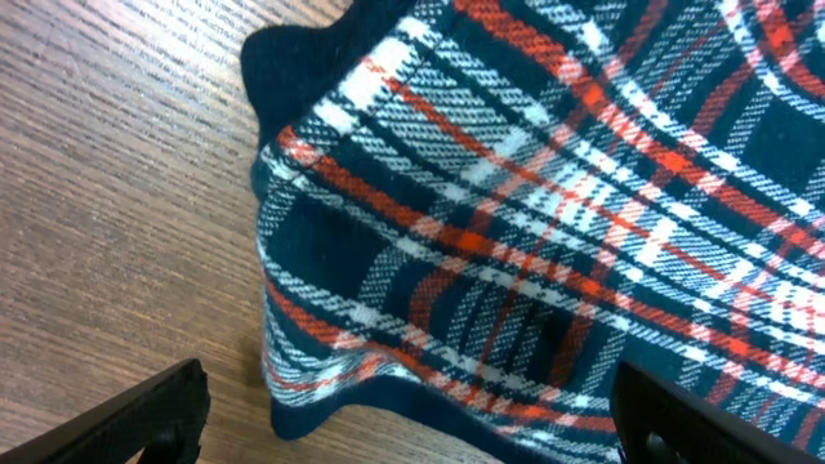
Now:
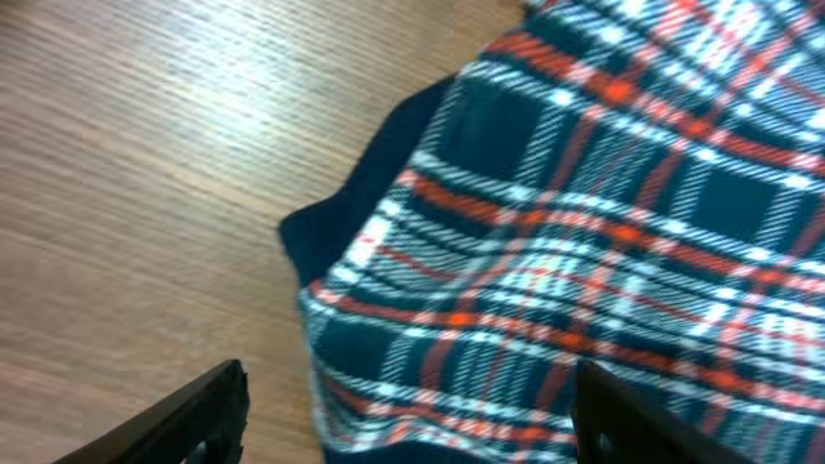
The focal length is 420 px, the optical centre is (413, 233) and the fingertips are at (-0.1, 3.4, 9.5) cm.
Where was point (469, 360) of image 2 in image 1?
[471, 304]
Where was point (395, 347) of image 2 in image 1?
[381, 263]
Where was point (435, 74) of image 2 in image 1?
out of view
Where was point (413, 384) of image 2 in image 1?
[399, 316]
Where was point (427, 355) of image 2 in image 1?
[420, 287]
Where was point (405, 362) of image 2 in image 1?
[390, 289]
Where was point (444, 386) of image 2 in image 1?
[435, 332]
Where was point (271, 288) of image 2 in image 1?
[214, 181]
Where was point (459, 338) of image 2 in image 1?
[464, 271]
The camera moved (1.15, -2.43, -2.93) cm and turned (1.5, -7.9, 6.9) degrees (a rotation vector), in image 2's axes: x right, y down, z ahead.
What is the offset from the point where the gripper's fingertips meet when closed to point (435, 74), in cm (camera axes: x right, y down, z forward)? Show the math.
In image 1: out of view, so can't triangulate
Depth ≈ 13.9 cm
Right of the camera = (x - centre x) * depth / focal length = (435 - 413) * 13.9 / 420 = 0.7 cm
Down from the camera = (y - centre y) * depth / focal length = (74 - 233) * 13.9 / 420 = -5.3 cm
From the fingertips = (right, down, depth) - fingertips = (0.7, -5.3, 13.9) - (-0.1, 3.4, 9.5) = (0.8, -8.7, 4.4) cm
Between the fingers? no
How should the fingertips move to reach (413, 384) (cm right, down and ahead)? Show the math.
In image 1: (399, 316)
Lens distortion: small
Without the rotation = (399, 316) rotated by (-1.5, 7.9, -6.9) degrees = (468, 326)
Disparity in y = 326 - 384 = -58 px
Pixels from centre = 326 - 233 = 93 px
Depth = (focal length * move down - pixels from centre * move ahead) / disparity = (420 * (-2.43) - 93 * (-2.93)) / (-58) = (-1020.6 - (-272.49)) / (-58) = -748.11 / (-58) = 12.9 cm
Right of the camera = (x - centre x) * depth / focal length = (413 - 413) * 12.9 / 420 = 0.0 cm
Down from the camera = (y - centre y) * depth / focal length = (384 - 233) * 12.9 / 420 = 4.6 cm
From the fingertips = (right, down, depth) - fingertips = (0.0, 4.6, 12.9) - (-0.1, 3.4, 9.5) = (0.1, 1.2, 3.4) cm
Between the fingers? no
